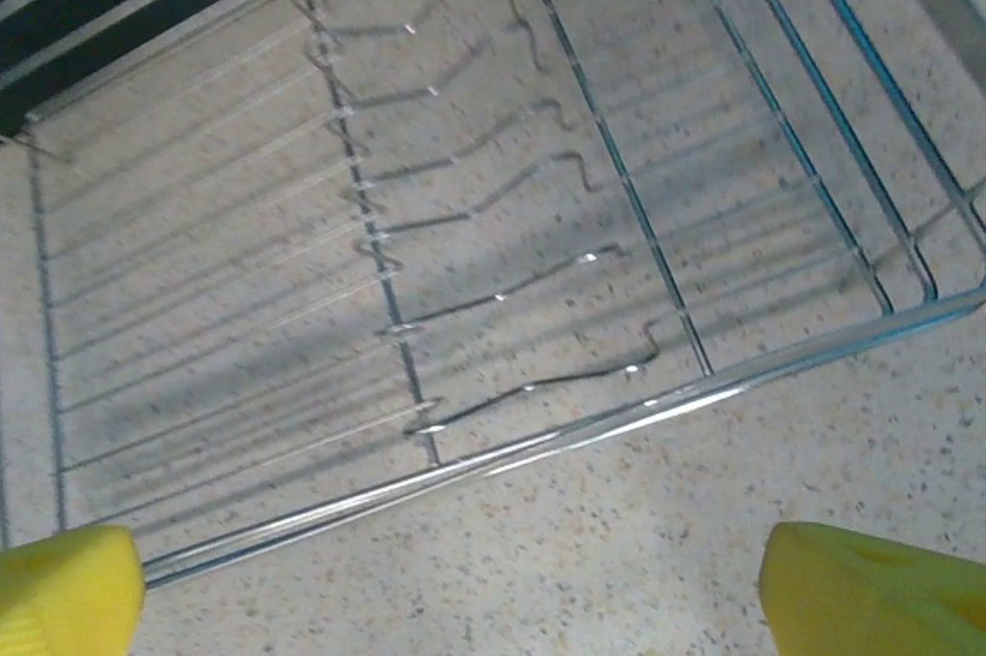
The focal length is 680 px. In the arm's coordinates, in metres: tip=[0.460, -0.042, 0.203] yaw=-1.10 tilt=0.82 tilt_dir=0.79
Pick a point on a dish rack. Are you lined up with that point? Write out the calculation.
Dish rack: at (533, 174)
Going straight down, the gripper lands at: (601, 533)
Error right in the picture ≈ -0.018 m
Error up in the picture ≈ 0.158 m
Picture right, in the arm's axes = (cos(yaw), sin(yaw)) = (cos(-1.10), sin(-1.10)) = (0.454, -0.891)
Picture up, in the arm's axes = (-sin(yaw), cos(yaw)) = (0.891, 0.454)
Move = error right · picture right + error up · picture up = -0.018 · (0.454, -0.891) + 0.158 · (0.891, 0.454) = (0.133, 0.088) m
New position = tip + move = (0.460, -0.042) + (0.133, 0.088) = (0.593, 0.046) m
Length of the move = √(0.133² + 0.088²) = 0.159 m
Lined up (within 0.02 m)? 0.159 ≥ 0.02, so no
